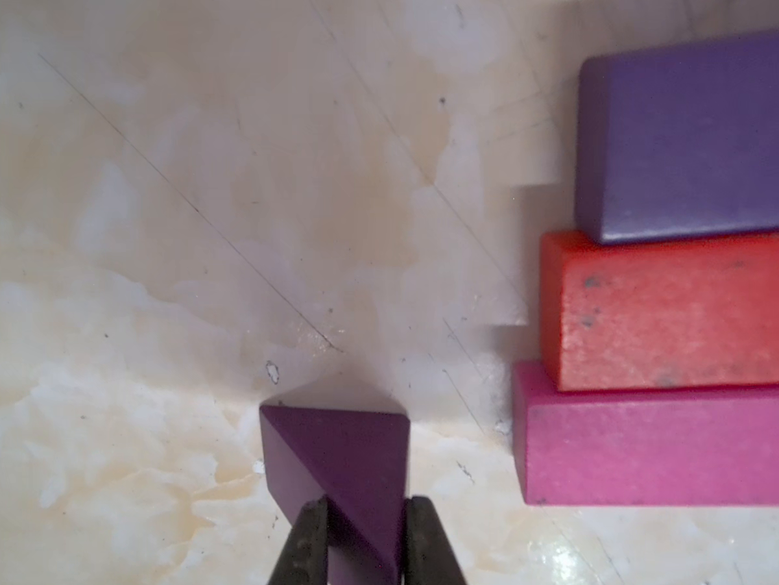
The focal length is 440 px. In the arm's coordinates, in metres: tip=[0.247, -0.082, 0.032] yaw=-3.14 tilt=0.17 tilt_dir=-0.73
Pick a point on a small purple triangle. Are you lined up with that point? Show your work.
Small purple triangle: pixel (339, 467)
Where the gripper would land: (357, 526)
Gap right in the image ≈ -0.005 m
Gap up in the image ≈ 0.008 m
Image right, in the arm's axes = (cos(yaw), sin(yaw)) = (cos(-3.14), sin(-3.14)) = (-1.000, -0.002)
Image up, in the arm's axes = (-sin(yaw), cos(yaw)) = (0.002, -1.000)
Move = gap right * image right + gap up * image up = -0.005 * (-1.000, -0.002) + 0.008 * (0.002, -1.000) = (0.005, -0.008) m
Goal = tip + move = (0.247, -0.082) + (0.005, -0.008) = (0.252, -0.090) m
Length of the move = sqrt(0.005^2 + (-0.008)^2) = 0.009 m
Lined up (within 0.02 m)? 0.009 < 0.02, so yes
